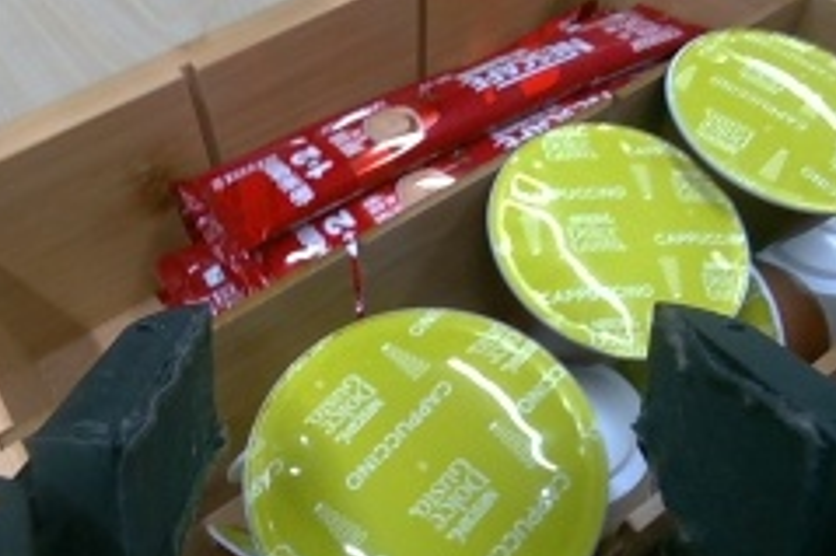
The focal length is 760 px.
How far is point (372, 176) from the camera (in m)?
0.18
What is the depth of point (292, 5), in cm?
19.5
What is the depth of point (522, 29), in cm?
24.0
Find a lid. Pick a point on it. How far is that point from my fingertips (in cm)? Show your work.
Where the fingertips would meet: at (422, 361), depth ≈ 11.2 cm
Lid: at (428, 452), depth ≈ 11.1 cm
Ahead = object depth - fingertip depth = 11.1 - 11.2 = -0.1 cm
Right of the fingertips ≈ 0.1 cm
Down from the fingertips ≈ 1.3 cm
Straight-line distance = sqrt(ahead^2 + right^2 + down^2) = sqrt((-0.1)^2 + 0.1^2 + 1.3^2) = 1.3 cm
